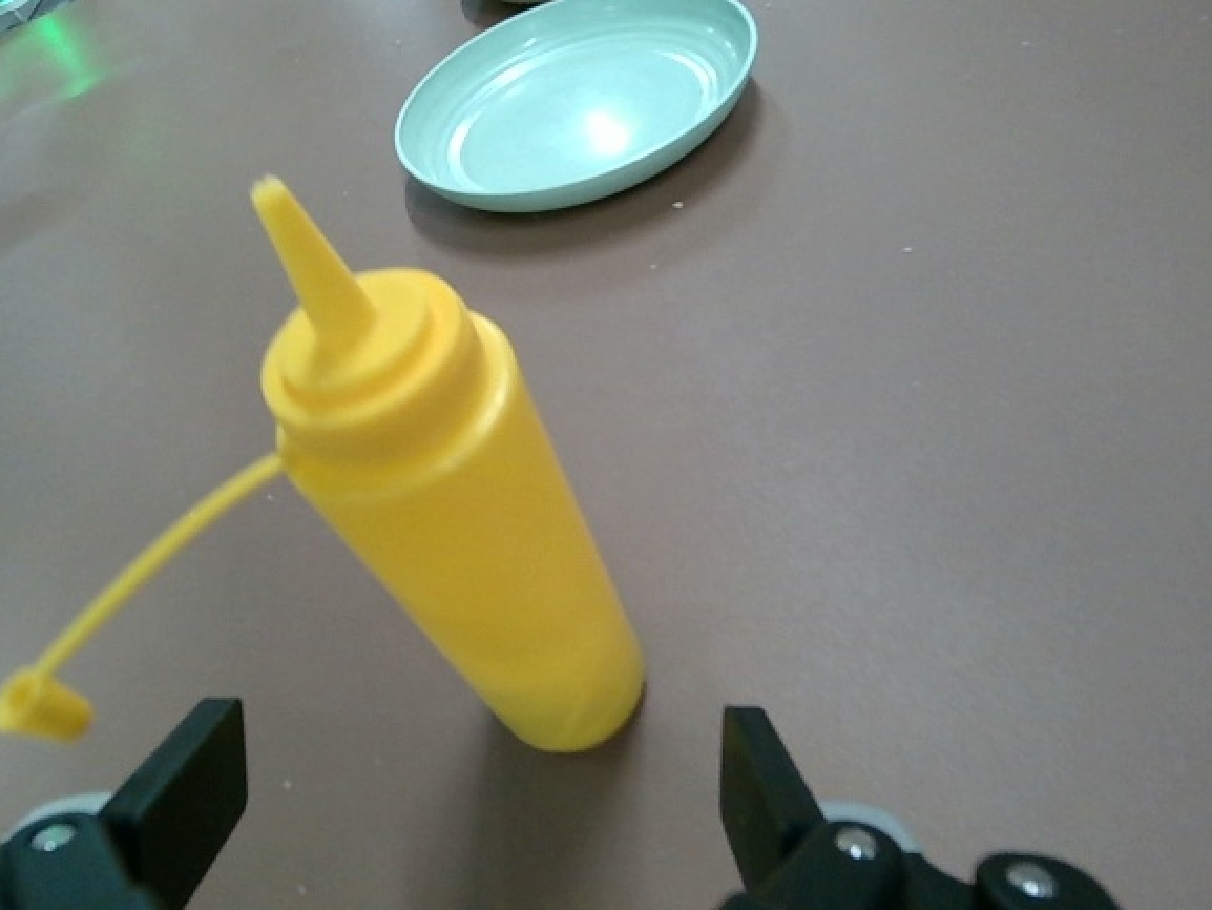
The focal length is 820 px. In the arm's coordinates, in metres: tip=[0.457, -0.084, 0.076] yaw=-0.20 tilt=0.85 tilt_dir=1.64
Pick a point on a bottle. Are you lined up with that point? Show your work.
Bottle: at (456, 528)
Going straight down, the gripper lands at: (591, 820)
Offset right in the picture: about 0.007 m (as if seen from straight overhead; perspective puts the point's pixel left of the landing spot)
Offset up in the picture: about 0.020 m
Picture right, in the arm's axes = (cos(yaw), sin(yaw)) = (cos(-0.20), sin(-0.20)) = (0.980, -0.199)
Picture up, in the arm's axes = (-sin(yaw), cos(yaw)) = (0.199, 0.980)
Move = offset right * picture right + offset up * picture up = 0.007 * (0.980, -0.199) + 0.020 * (0.199, 0.980) = (0.011, 0.018) m
Target = tip + move = (0.457, -0.084) + (0.011, 0.018) = (0.468, -0.066) m
Distance to move = sqrt(0.011^2 + 0.018^2) = 0.021 m
Lined up (within 0.02 m)? 0.021 >= 0.02, so no
